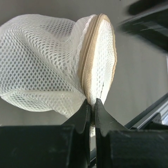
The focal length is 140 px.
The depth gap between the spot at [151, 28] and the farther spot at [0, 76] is 2.9 cm.
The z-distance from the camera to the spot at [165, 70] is 62.6 cm.
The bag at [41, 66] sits 16.8 cm from the camera.
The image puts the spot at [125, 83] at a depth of 42.2 cm.
